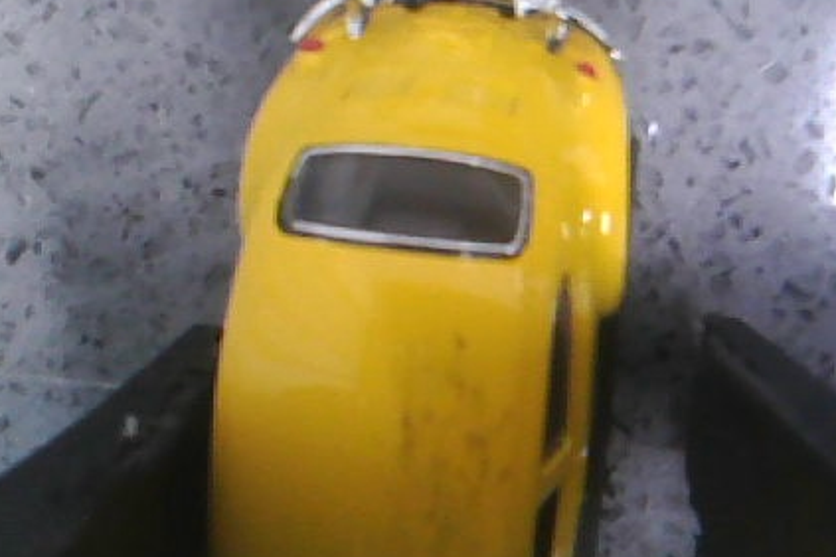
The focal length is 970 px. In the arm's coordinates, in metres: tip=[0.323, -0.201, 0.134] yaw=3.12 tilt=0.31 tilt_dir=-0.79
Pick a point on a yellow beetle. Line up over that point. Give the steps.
Yellow beetle: at (435, 184)
Spot straight below the gripper: (458, 441)
Gap right in the picture ≈ 0.000 m
Gap up in the picture ≈ 0.035 m
Picture right, in the arm's axes = (cos(yaw), sin(yaw)) = (cos(3.12), sin(3.12)) = (-1.000, 0.022)
Picture up, in the arm's axes = (-sin(yaw), cos(yaw)) = (-0.022, -1.000)
Move = gap right × picture right + gap up × picture up = 0.000 × (-1.000, 0.022) + 0.035 × (-0.022, -1.000) = (-0.001, -0.035) m
New position = tip + move = (0.323, -0.201) + (-0.001, -0.035) = (0.322, -0.236) m
Length of the move = √((-0.001)² + (-0.035)²) = 0.035 m
Already lined up (within 0.02 m)? 0.035 ≥ 0.02, so no
